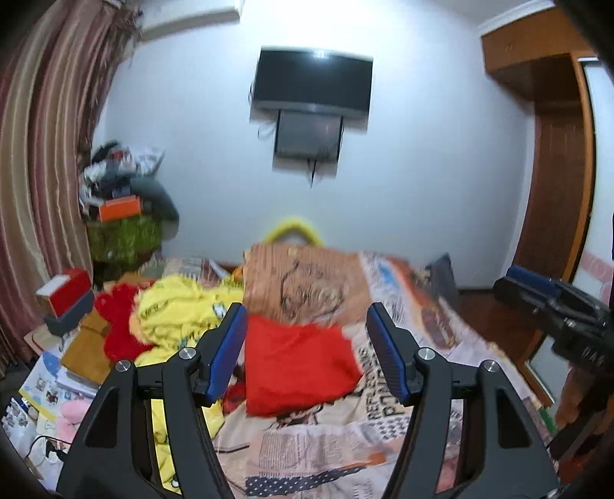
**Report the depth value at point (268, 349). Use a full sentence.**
Seen from the camera, point (268, 349) lies at a depth of 485 mm.

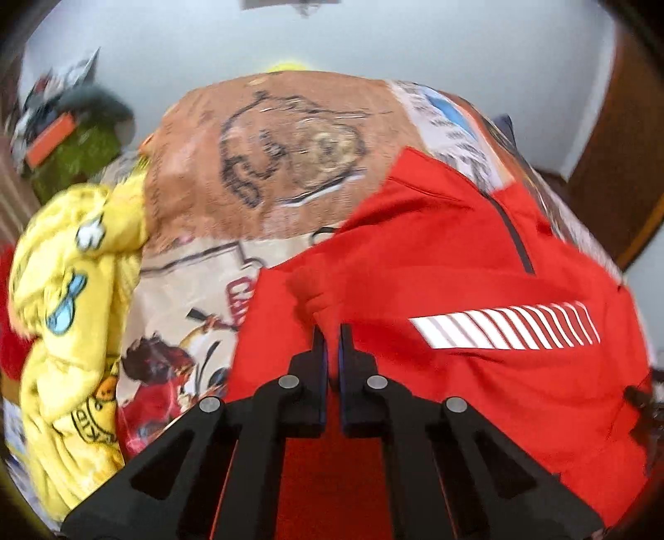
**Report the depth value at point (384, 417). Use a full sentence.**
Seen from the camera, point (384, 417) lies at a depth of 63 mm.

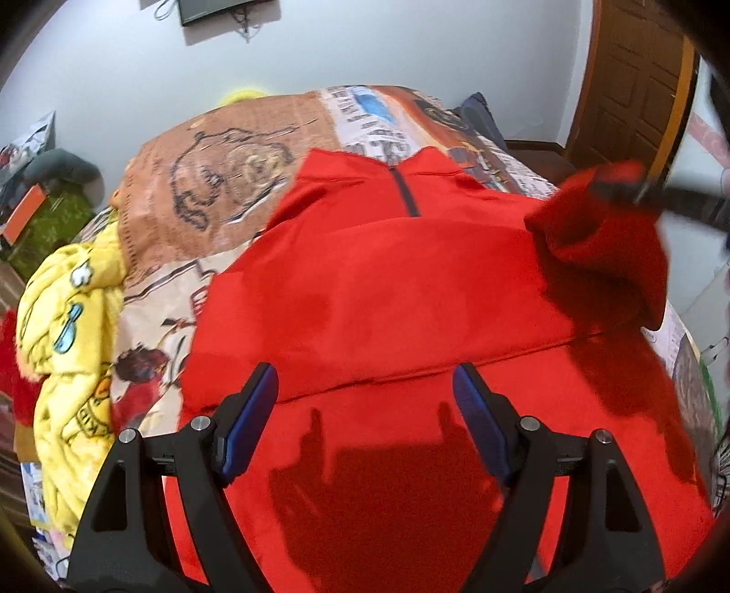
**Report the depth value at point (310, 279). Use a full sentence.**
Seen from the camera, point (310, 279) lies at a depth of 279 mm.

